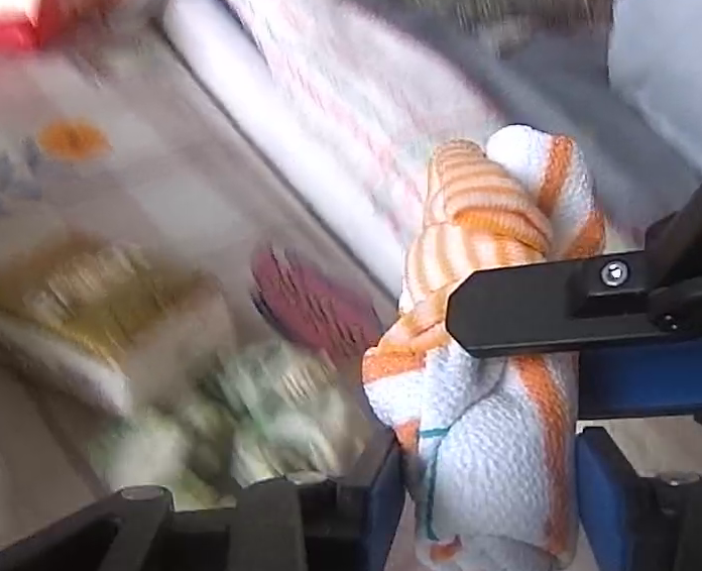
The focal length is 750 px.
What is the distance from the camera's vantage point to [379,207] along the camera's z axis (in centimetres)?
34.0

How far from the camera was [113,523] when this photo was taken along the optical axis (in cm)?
9.2

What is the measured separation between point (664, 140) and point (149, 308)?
15.26 inches

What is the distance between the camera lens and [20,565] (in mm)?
81

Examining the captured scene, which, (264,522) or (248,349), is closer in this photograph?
(264,522)

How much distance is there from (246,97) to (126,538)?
34.7cm

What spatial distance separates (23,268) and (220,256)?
97mm

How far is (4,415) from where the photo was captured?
217mm

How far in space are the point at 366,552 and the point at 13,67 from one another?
0.38 meters

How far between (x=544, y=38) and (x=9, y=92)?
16.02 inches

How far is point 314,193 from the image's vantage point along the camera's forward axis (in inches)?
14.24

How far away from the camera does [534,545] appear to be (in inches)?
5.28

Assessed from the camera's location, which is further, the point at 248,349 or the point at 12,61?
the point at 12,61

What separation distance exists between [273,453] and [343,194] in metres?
0.17

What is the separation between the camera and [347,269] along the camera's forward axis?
329 millimetres

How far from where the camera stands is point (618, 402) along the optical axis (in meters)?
0.16

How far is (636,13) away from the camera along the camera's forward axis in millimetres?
458

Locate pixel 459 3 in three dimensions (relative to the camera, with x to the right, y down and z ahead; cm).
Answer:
(7.1, -19.7, 50.0)

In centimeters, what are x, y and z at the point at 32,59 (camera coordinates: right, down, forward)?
(-18.8, -12.7, 39.6)

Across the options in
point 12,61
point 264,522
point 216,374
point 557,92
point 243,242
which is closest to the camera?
point 264,522

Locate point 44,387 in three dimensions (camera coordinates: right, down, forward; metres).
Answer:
(-0.101, 0.033, 0.231)

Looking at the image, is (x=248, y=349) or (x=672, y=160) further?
(x=672, y=160)

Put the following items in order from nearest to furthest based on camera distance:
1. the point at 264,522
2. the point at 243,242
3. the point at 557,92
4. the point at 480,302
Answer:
1. the point at 264,522
2. the point at 480,302
3. the point at 243,242
4. the point at 557,92
